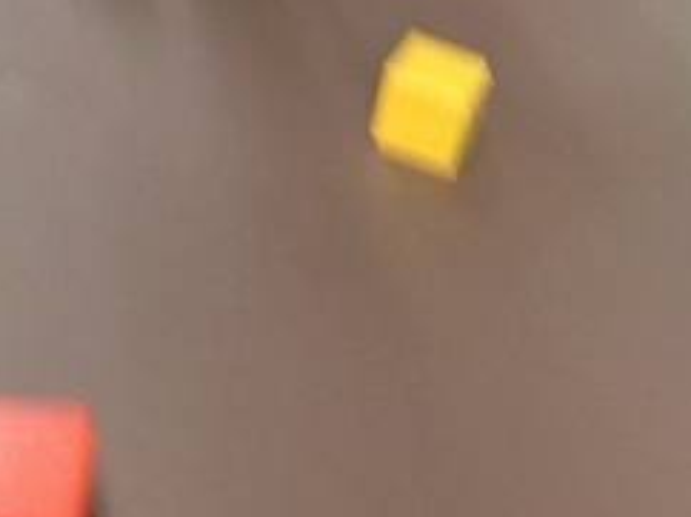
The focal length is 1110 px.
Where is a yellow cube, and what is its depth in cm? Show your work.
Position in the image: (438, 81)
Opposite edges: (409, 164), (449, 44)
Apparent size = sqrt((449 - 409)**2 + (164 - 44)**2) = 126 px
Physical size ~ 7.4 cm
Distance from the camera = focal length * physical size / apparent size = 1110 * 7.4 / 126 = 65.2 cm
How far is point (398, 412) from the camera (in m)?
0.490
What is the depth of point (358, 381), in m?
0.499
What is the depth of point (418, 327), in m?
0.536
